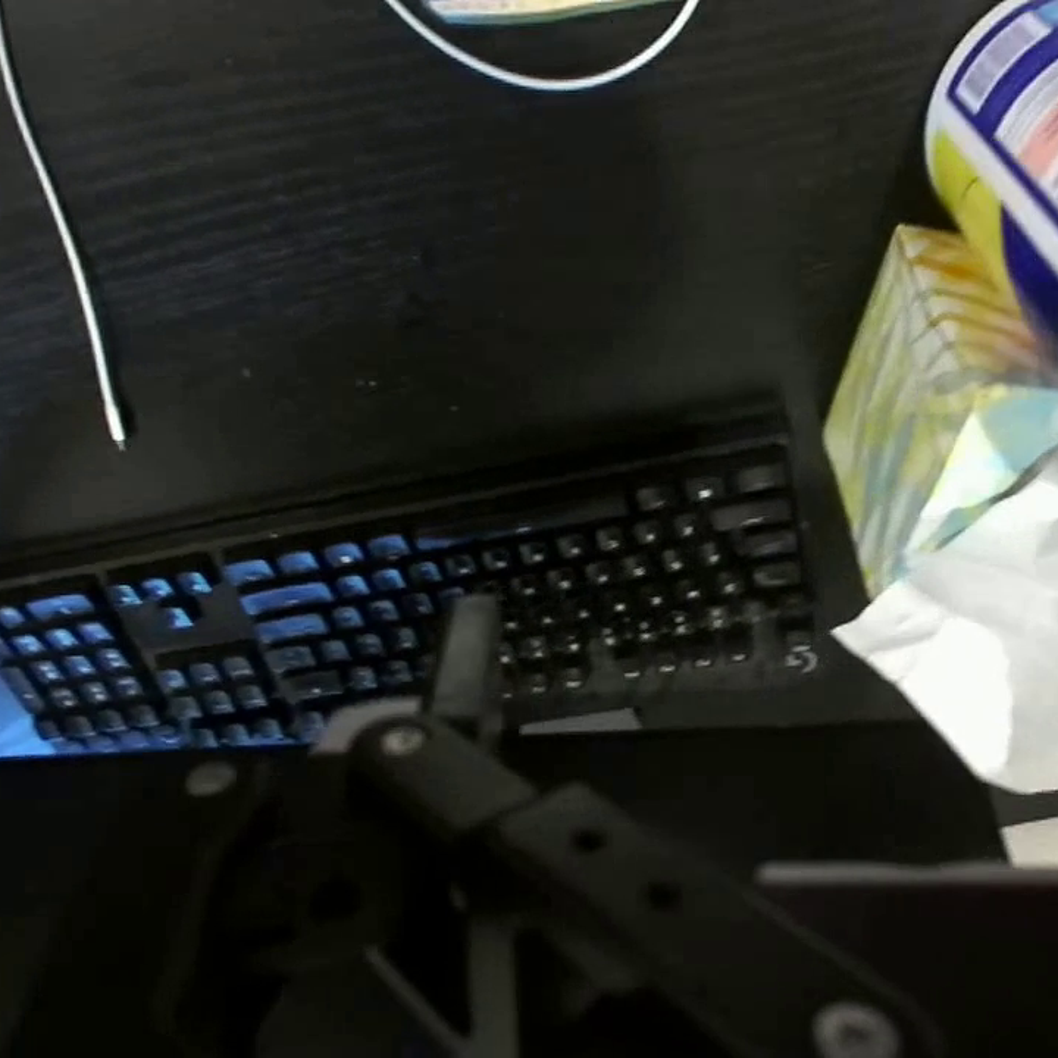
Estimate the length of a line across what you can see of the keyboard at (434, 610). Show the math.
Real size: about 43.0 cm
Endpoints: (1, 676), (804, 554)
Size in the image = sqrt((804 - 1)^2 + (676 - 554)^2) = 812 px
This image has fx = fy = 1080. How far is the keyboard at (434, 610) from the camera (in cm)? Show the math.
Distance from the camera = focal length * real size / size in the image = 1080 * 43.0 / 812 = 57.2 cm
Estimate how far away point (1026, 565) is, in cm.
34.8
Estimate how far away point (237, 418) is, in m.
0.52
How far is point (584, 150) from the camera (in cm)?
44.0
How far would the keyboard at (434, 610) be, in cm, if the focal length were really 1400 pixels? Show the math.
Distance from the camera = focal length * real size / size in the image = 1400 * 43.0 / 812 = 74.1 cm
